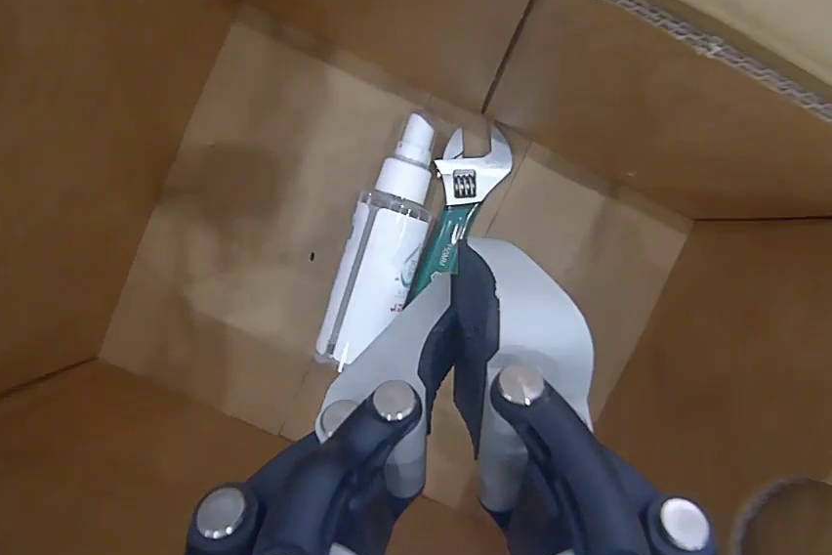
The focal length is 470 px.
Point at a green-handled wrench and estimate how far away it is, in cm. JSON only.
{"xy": [469, 181], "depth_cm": 25.8}
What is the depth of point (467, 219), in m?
0.262
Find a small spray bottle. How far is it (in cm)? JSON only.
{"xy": [391, 220], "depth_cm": 23.7}
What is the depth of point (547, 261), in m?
0.279
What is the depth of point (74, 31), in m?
0.157
